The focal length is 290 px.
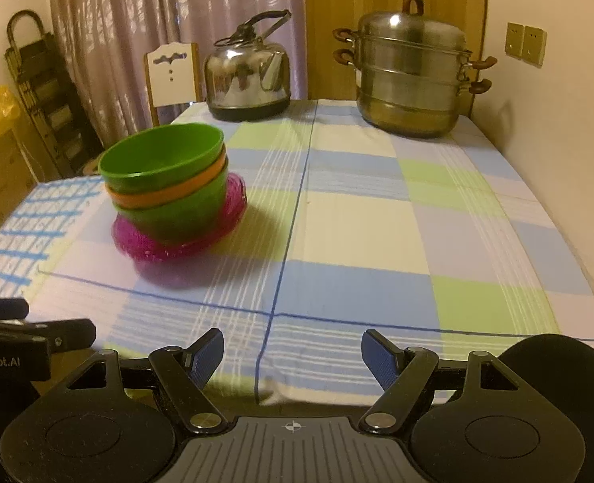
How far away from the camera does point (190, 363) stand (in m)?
0.088

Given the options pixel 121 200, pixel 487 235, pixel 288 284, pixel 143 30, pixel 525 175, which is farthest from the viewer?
pixel 143 30

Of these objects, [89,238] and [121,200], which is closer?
[121,200]

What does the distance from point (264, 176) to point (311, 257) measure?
0.214 meters

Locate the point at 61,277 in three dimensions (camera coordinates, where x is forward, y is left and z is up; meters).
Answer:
(0.374, 0.390, -0.052)

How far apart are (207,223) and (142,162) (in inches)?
5.30

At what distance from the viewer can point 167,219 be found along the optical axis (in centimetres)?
31.2

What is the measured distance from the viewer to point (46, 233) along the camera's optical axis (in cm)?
89.5

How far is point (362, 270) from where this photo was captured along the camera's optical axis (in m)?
0.360

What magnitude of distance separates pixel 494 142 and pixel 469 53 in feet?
0.882

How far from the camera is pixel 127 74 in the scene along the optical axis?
1.539m

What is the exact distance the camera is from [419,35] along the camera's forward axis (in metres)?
0.443

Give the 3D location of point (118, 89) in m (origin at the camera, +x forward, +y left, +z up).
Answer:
(1.631, 1.257, 1.108)

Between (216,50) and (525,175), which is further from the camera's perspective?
(216,50)

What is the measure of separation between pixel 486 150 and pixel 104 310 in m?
0.814

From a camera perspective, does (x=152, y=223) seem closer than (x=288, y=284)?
Yes

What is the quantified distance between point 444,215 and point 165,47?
178.5 cm

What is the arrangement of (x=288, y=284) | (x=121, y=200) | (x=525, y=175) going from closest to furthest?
(x=121, y=200)
(x=288, y=284)
(x=525, y=175)

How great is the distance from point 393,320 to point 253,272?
180mm

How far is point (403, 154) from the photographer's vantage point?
0.553 meters

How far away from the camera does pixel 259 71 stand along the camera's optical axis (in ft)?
2.014

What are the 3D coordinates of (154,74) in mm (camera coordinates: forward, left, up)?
(1489, 878, 1066)

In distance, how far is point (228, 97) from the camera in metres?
0.661
